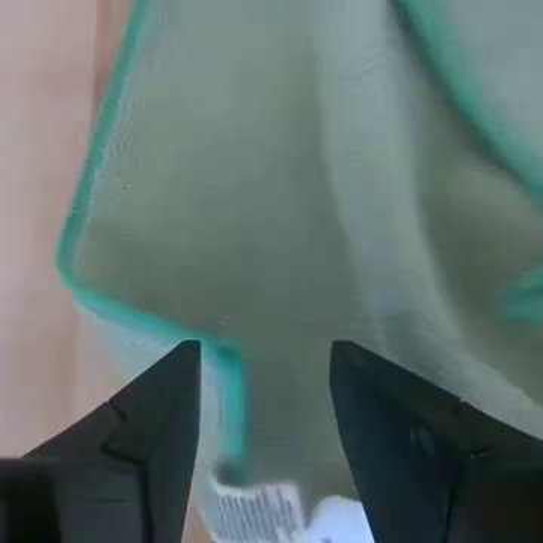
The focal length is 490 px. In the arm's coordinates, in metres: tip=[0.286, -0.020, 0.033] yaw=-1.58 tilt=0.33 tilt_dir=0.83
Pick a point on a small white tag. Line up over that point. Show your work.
Small white tag: at (254, 518)
Spot straight below the gripper: (289, 315)
Gap right in the picture ≈ -0.010 m
Gap up in the picture ≈ -0.072 m
Picture right, in the arm's axes = (cos(yaw), sin(yaw)) = (cos(-1.58), sin(-1.58)) = (-0.009, -1.000)
Picture up, in the arm's axes = (-sin(yaw), cos(yaw)) = (1.000, -0.009)
Move = gap right × picture right + gap up × picture up = -0.010 × (-0.009, -1.000) + (-0.072) × (1.000, -0.009) = (-0.072, 0.011) m
New position = tip + move = (0.286, -0.020) + (-0.072, 0.011) = (0.214, -0.009) m
Length of the move = √((-0.072)² + 0.011²) = 0.073 m
Lined up before the move (within 0.02 m)? 0.073 ≥ 0.02, so no
